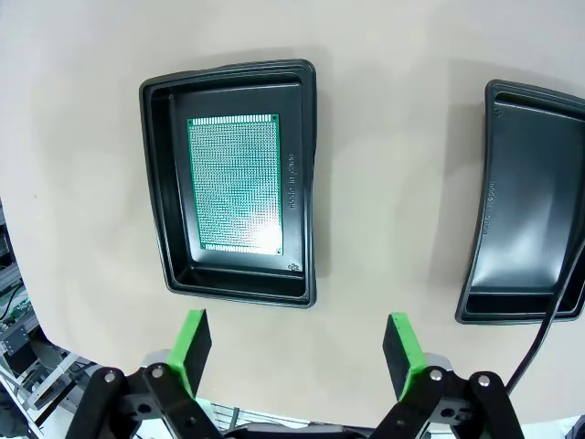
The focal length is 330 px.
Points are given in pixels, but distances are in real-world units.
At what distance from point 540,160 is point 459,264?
0.115 meters

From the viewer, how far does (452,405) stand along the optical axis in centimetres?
8.3

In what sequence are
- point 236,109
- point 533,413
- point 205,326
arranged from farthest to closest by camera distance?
point 533,413 > point 236,109 > point 205,326

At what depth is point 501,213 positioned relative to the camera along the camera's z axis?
0.231 metres

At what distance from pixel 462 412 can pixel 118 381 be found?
111 mm

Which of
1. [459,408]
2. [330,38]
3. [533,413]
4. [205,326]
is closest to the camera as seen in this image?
[459,408]

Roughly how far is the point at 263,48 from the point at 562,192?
27.8cm

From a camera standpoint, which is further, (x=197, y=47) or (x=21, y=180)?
(x=21, y=180)

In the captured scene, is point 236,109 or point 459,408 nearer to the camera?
point 459,408

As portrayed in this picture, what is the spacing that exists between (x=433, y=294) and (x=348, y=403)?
171 millimetres

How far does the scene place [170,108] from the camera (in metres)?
0.255

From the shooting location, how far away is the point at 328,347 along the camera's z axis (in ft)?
1.027

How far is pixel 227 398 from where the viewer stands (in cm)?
37.8

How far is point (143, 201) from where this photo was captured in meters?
0.297

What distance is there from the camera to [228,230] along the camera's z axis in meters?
0.288

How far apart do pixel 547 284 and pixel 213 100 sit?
34.6cm

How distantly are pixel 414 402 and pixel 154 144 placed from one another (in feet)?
0.822

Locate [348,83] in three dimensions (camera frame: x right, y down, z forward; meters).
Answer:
(0.042, -0.108, 0.225)

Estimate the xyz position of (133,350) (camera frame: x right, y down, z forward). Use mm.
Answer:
(-214, 165, 385)

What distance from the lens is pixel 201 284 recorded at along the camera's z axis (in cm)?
28.6

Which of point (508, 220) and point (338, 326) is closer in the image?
point (508, 220)

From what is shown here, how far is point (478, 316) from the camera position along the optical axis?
0.234m

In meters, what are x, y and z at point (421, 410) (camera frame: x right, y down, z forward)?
(0.036, 0.051, 0.076)
